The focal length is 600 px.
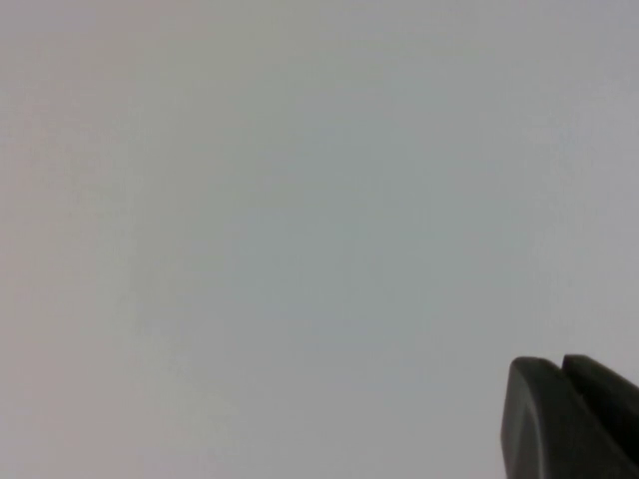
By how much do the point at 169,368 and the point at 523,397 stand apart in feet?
1.159

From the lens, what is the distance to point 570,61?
0.401m

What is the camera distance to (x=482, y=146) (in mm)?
405

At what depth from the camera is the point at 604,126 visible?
0.399 metres

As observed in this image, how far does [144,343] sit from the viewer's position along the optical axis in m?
0.423

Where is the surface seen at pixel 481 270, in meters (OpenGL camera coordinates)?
(0.111, -0.016, -0.404)

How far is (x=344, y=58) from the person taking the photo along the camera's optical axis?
1.354 feet

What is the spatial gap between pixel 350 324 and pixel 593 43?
246 millimetres

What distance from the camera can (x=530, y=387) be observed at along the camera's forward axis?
99 mm

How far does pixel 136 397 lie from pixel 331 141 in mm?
224

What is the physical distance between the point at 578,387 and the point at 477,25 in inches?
14.22

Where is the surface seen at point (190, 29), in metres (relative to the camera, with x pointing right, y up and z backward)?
(-0.087, 0.152, -0.422)

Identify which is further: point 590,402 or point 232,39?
point 232,39

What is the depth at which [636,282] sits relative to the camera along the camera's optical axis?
0.396 m

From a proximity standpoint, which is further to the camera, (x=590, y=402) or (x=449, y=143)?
(x=449, y=143)

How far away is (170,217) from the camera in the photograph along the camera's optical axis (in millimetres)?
421

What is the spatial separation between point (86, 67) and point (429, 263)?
0.275 m

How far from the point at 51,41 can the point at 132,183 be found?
116 mm

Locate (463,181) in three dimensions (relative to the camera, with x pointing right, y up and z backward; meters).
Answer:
(0.099, 0.045, -0.405)

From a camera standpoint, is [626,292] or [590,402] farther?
[626,292]

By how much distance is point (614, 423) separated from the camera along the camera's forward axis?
8.9 centimetres
